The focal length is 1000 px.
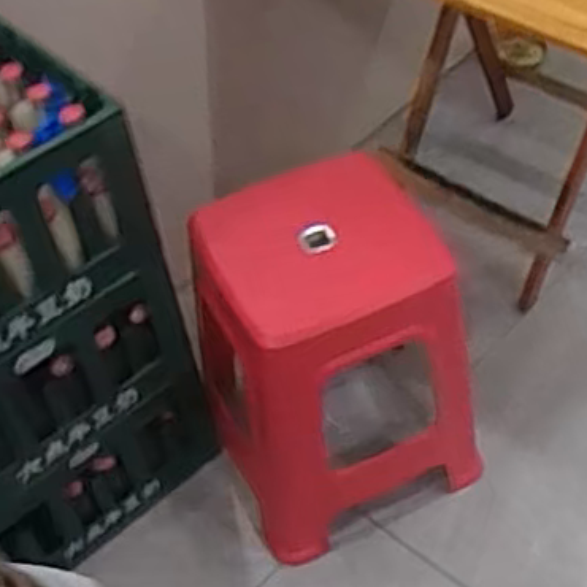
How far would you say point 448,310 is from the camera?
1.27 m

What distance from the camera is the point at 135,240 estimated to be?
1.29 metres

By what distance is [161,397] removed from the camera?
1.48m

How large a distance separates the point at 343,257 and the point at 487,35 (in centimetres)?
96.5

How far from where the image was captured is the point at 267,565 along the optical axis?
1.50 meters

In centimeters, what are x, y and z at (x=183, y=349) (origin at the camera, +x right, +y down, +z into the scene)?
(-16.2, 8.3, 147.6)

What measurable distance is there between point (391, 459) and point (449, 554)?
7.53 inches

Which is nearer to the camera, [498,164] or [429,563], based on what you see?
[429,563]

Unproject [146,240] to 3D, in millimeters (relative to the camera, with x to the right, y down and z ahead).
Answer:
(-186, -67, 1291)

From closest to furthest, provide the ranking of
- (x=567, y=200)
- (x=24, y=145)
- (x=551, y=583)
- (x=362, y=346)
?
1. (x=24, y=145)
2. (x=362, y=346)
3. (x=551, y=583)
4. (x=567, y=200)

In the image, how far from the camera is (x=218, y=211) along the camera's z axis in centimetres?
133.0

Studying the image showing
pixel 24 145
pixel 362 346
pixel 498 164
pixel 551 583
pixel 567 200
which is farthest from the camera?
pixel 498 164

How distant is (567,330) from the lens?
1.74m

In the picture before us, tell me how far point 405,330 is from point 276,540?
0.43m

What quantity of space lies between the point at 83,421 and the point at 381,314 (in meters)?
0.43

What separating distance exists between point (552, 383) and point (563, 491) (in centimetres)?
20.0

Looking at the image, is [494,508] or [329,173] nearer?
[329,173]

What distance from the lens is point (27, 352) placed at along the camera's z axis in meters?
1.23

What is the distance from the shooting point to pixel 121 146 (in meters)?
1.21

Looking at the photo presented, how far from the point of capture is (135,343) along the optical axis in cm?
138.1

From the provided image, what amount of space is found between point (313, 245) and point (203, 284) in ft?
0.50

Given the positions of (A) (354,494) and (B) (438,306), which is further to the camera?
(A) (354,494)

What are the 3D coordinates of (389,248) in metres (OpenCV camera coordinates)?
(0.125, -0.059, 1.311)
